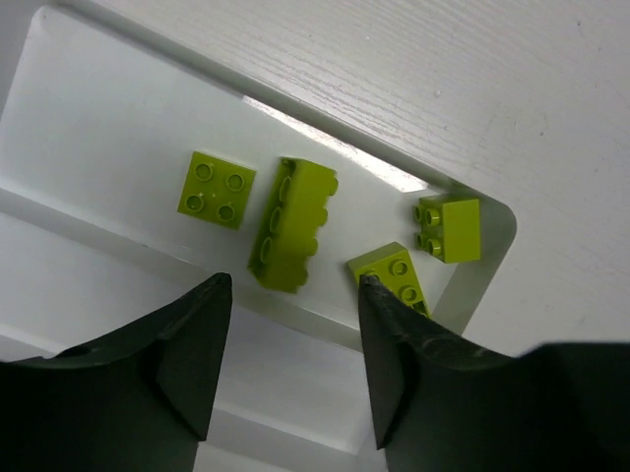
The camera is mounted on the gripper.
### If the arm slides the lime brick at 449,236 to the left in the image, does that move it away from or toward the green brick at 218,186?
toward

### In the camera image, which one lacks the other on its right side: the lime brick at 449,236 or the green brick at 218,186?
the lime brick

